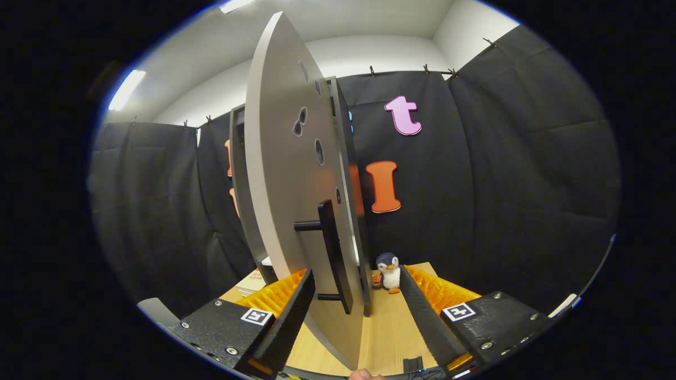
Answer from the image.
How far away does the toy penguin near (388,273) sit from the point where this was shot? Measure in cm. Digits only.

64.8

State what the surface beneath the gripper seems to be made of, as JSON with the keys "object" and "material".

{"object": "surface beneath the gripper", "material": "light wood or wood-look board"}

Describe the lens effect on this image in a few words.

Strong fisheye distortion with dark corners

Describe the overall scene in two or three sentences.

A two-fingered gripper with orange pads is in front of an open grey door with a black handle, above a light wood surface. A toy penguin sits on the surface to the right of the door. Black curtains surround the area, with colourful letters such as a pink t and an orange I on them.

